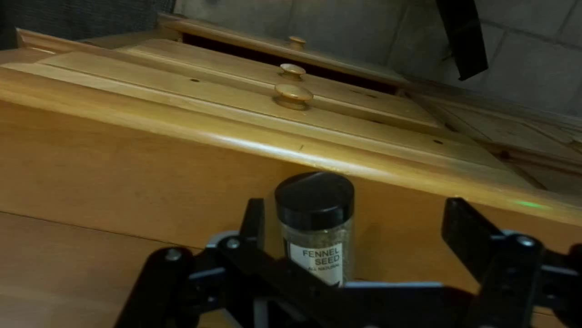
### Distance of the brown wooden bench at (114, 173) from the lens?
Looking through the camera, the brown wooden bench at (114, 173) is about 21.3cm away.

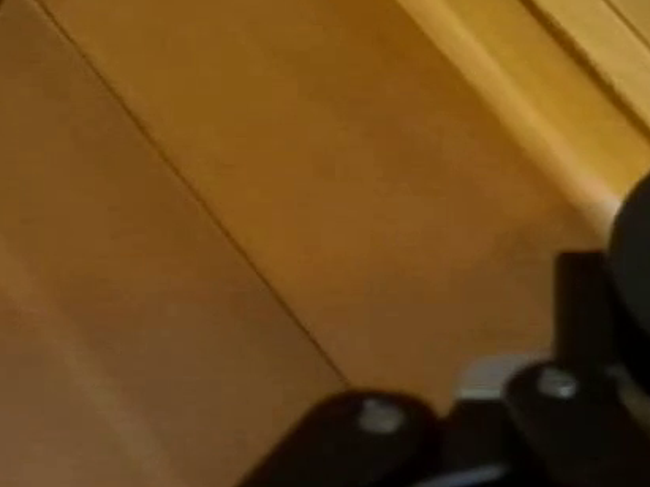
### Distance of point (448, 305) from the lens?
Looking through the camera, point (448, 305) is about 26.5cm away.

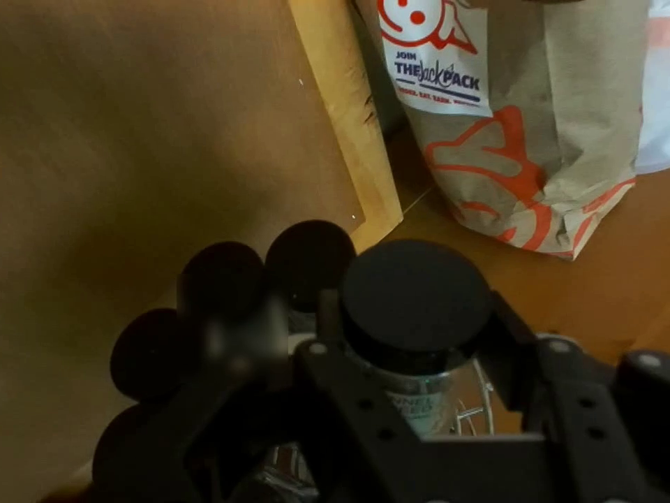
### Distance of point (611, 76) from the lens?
Looking through the camera, point (611, 76) is about 27.8cm away.

